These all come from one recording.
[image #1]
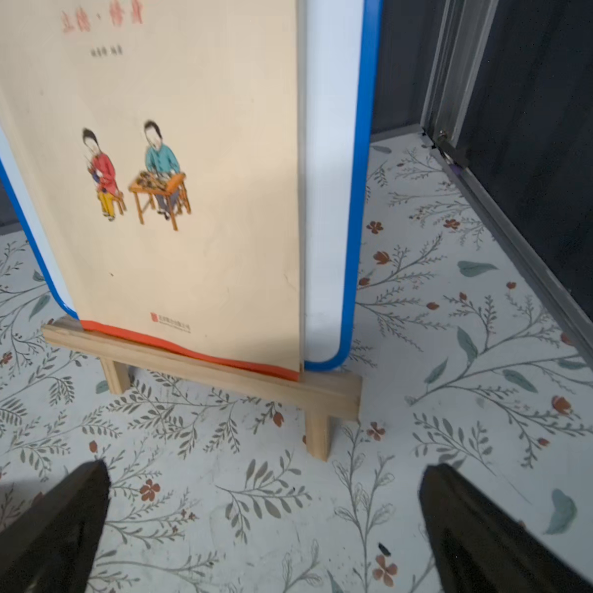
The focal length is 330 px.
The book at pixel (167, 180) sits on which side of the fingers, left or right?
Left.
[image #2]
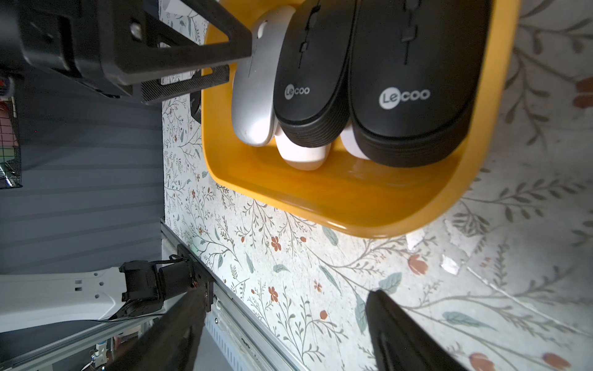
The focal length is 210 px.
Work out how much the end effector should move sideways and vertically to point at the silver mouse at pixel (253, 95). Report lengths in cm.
Left 3.1cm, up 7.0cm.
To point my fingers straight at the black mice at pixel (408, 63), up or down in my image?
Up.
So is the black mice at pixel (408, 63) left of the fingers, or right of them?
Right.
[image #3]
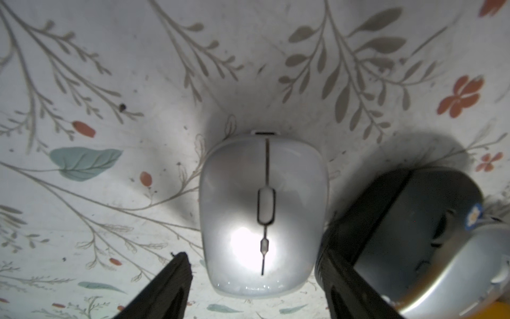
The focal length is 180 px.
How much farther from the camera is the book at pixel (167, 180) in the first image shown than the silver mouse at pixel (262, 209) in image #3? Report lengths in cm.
8.6cm.
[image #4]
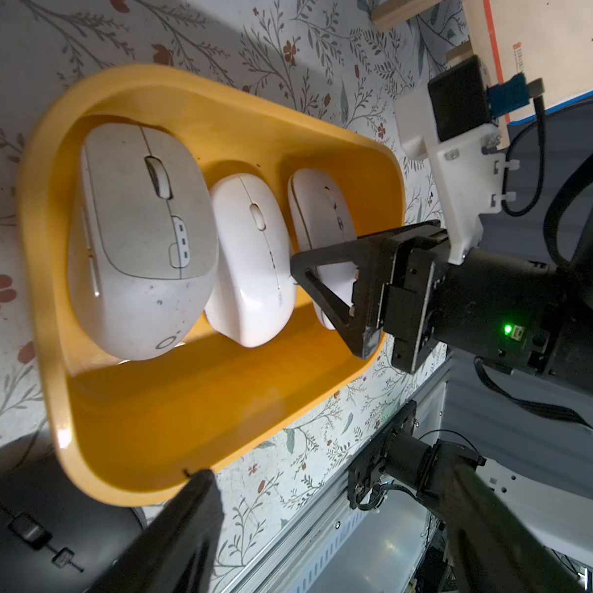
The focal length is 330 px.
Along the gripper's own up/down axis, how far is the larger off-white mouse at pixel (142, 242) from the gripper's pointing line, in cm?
Up 4.6cm.
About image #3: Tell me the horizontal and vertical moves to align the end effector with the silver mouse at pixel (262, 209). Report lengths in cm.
Right 0.3cm, up 3.9cm.
